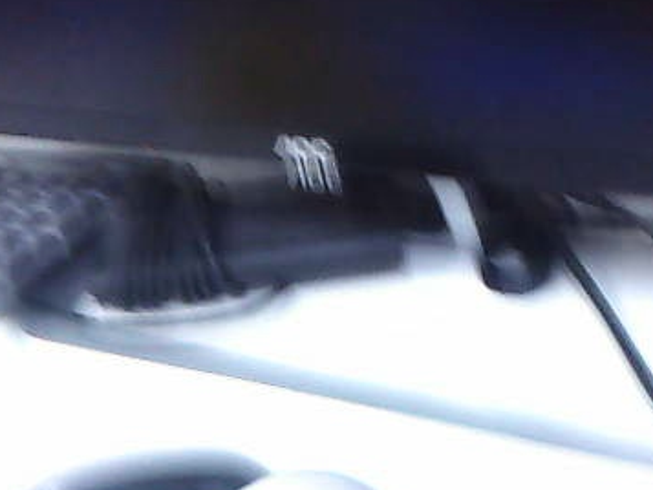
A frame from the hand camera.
Estimate the true distance between pixel (35,324) and pixel (207,450). I need it in inches. -> roughly 4.7 inches
What is the distance between the camera and pixel (319,158) in inches? -> roughly 12.7 inches
Of the two, pixel (35,324) and pixel (469,85), which is closest to the camera? -> pixel (469,85)
How far back from the lens is pixel (280,116) in inches? -> roughly 12.6 inches
Roughly how far is pixel (319,158) from pixel (617,392) in the actual scene in inches? -> roughly 5.8 inches
camera to pixel (207,450) distance pls
I need it in inches. -> roughly 12.7 inches
